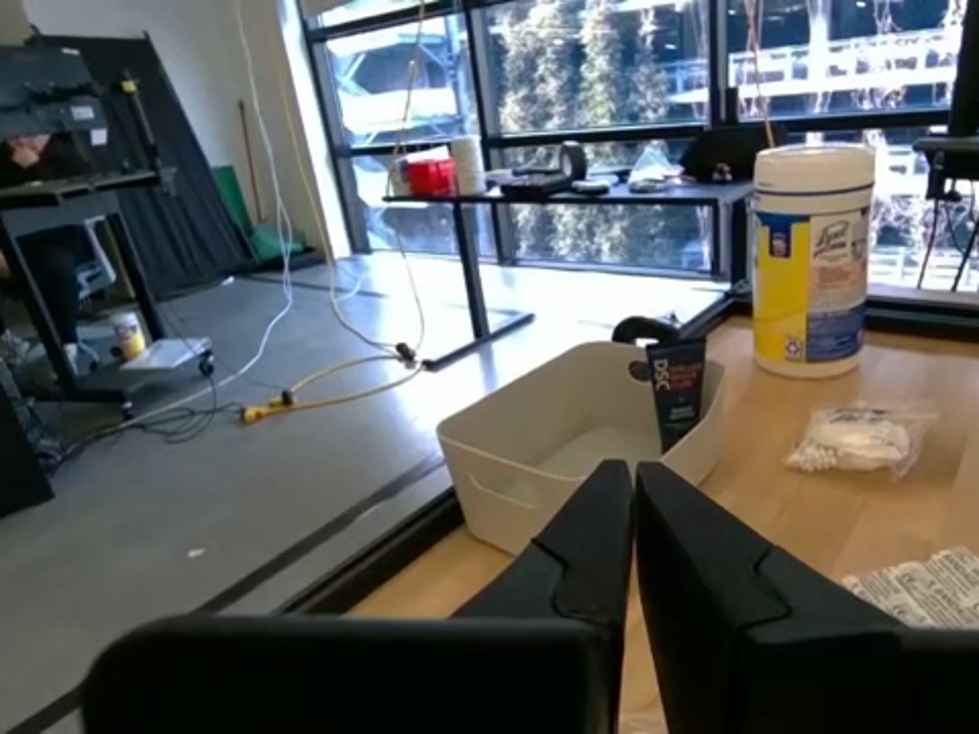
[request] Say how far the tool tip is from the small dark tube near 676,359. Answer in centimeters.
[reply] My estimate: 38.7 cm.
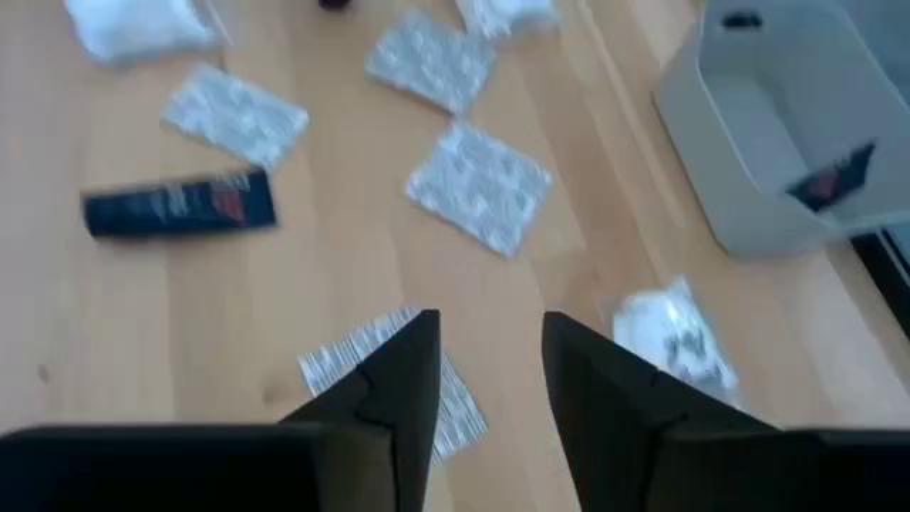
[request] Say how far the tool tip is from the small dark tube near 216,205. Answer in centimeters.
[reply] My estimate: 24.9 cm.
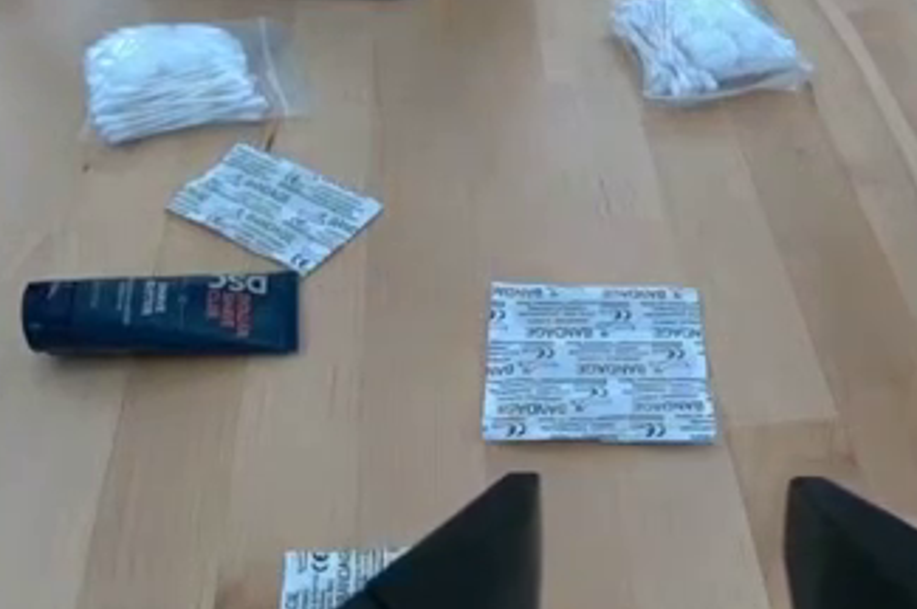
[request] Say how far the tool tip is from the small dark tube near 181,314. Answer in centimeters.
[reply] My estimate: 31.5 cm.
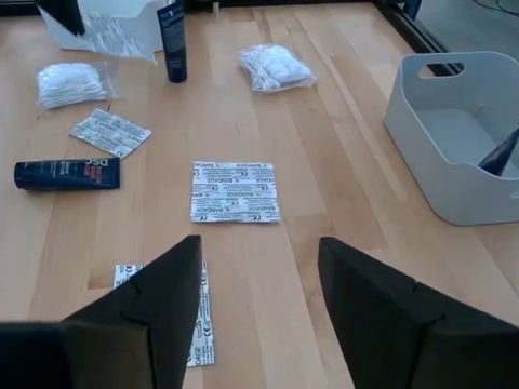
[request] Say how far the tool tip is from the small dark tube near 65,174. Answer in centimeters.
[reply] My estimate: 31.7 cm.
